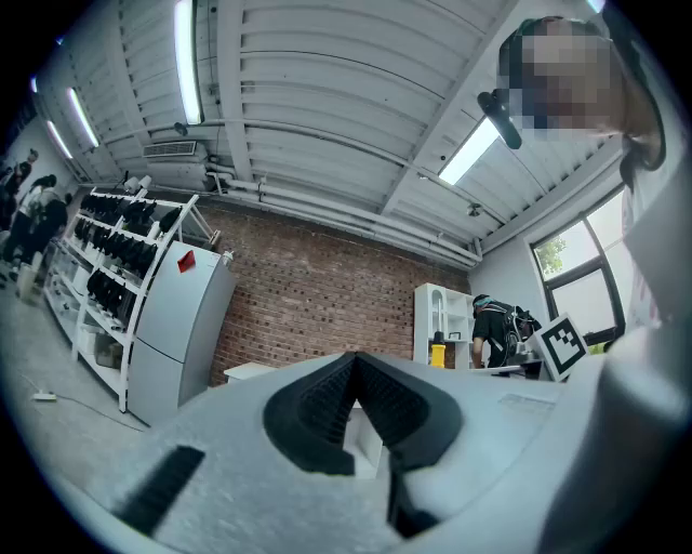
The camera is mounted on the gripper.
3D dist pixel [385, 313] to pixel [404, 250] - 1.07 m
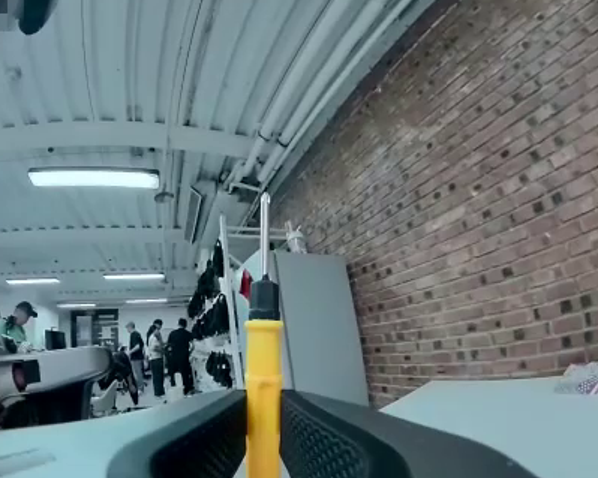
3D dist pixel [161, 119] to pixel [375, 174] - 1.83 m
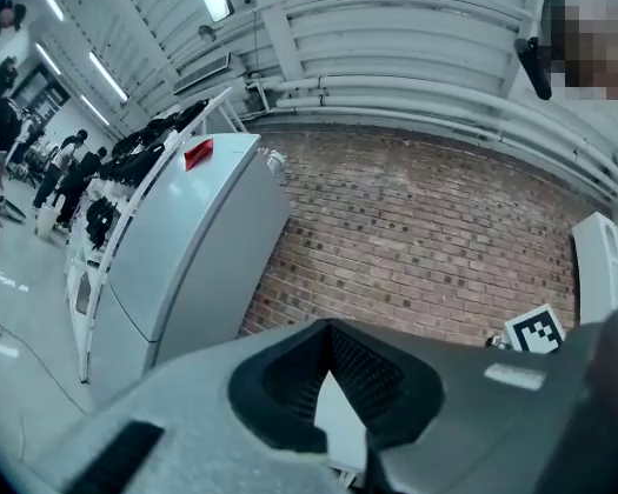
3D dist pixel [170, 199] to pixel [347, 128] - 1.53 m
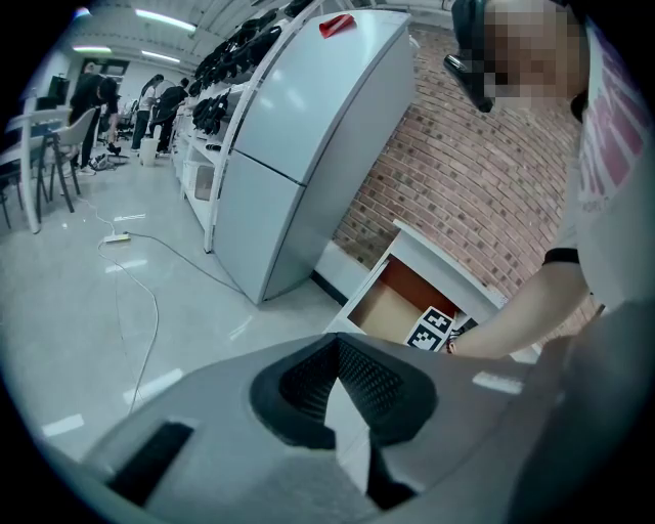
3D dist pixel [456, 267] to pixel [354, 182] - 0.70 m
